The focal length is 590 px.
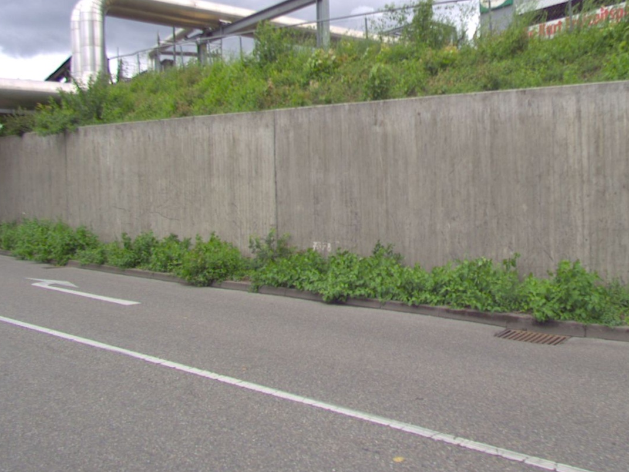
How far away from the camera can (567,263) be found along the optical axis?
23.3ft

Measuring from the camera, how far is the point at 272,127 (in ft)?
39.5

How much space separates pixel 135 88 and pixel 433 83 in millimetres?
14733

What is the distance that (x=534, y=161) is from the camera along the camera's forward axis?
27.0ft

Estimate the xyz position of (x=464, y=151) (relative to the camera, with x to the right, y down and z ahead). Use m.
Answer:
(2.37, -1.29, 8.99)

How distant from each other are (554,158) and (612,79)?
5.57 feet

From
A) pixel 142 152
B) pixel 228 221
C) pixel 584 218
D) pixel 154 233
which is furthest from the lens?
pixel 142 152

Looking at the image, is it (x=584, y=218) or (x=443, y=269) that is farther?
(x=443, y=269)

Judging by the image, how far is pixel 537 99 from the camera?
8.11m

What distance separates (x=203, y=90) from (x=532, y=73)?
1076 cm

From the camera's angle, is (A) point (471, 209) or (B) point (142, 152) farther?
(B) point (142, 152)

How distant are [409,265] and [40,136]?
52.2 ft

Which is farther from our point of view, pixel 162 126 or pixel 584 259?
pixel 162 126

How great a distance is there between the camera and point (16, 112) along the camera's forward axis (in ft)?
85.5

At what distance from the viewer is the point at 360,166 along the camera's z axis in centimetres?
1056

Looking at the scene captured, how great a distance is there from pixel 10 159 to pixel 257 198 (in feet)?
52.7

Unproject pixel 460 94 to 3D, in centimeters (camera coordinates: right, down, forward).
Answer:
(246, -233, 958)

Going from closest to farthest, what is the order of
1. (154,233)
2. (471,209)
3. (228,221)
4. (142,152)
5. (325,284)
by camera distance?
(471,209) < (325,284) < (228,221) < (154,233) < (142,152)

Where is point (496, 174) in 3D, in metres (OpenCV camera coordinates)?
(2.79, -0.90, 8.66)

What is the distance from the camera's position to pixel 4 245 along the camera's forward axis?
1919 cm

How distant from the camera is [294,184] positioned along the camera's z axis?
463 inches

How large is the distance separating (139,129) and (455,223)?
9.67 meters

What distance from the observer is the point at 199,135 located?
45.4ft
